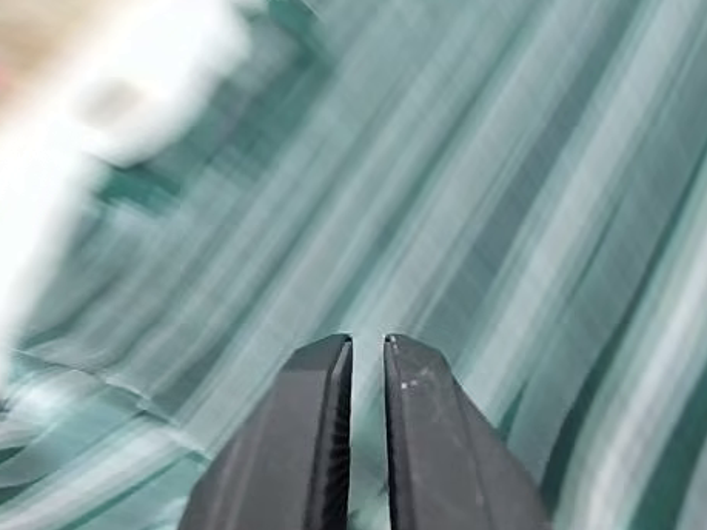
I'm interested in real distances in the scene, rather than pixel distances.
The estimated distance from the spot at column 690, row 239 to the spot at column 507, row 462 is 0.13 metres.
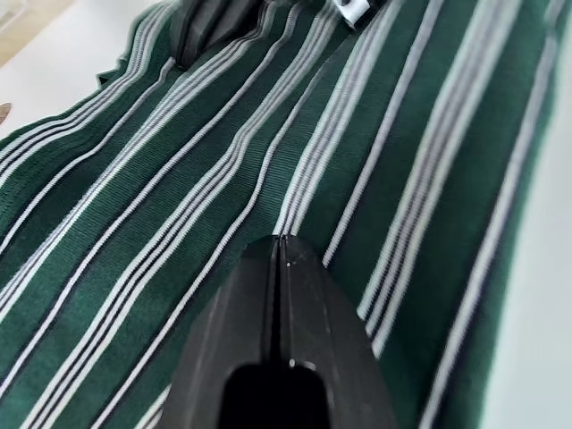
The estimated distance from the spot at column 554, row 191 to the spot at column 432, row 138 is 0.05 metres.
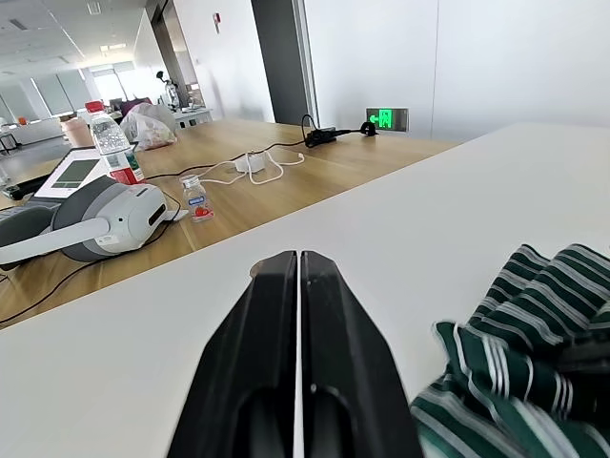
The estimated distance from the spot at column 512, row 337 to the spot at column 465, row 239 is 0.17 metres.
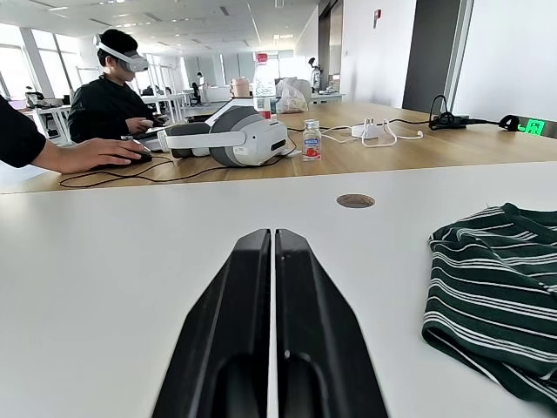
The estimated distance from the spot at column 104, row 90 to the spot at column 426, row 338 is 1.77 metres.
